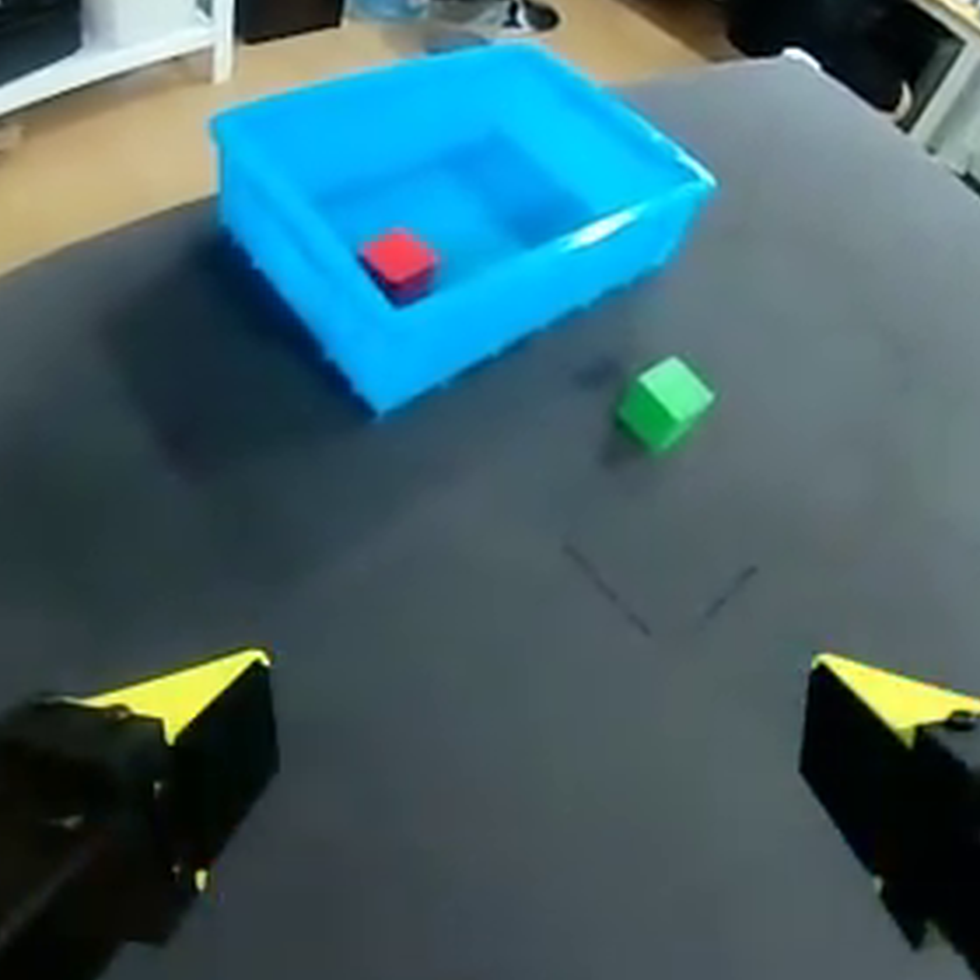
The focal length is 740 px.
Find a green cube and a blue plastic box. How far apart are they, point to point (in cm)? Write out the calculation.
Green cube: at (663, 400), depth ≈ 34.1 cm
Blue plastic box: at (547, 197), depth ≈ 45.6 cm
Gap in the image plane ≈ 13.9 cm
Depth gap = 45.6 - 34.1 = 11.5 cm
Distance = √(gap in the image plane² + depth gap²) = √(13.9² + 11.5²) = 18.0 cm
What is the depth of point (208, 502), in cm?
28.3
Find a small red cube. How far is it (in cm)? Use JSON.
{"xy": [400, 260], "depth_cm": 34.6}
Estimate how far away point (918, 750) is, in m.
0.060
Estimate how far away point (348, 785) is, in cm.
22.8
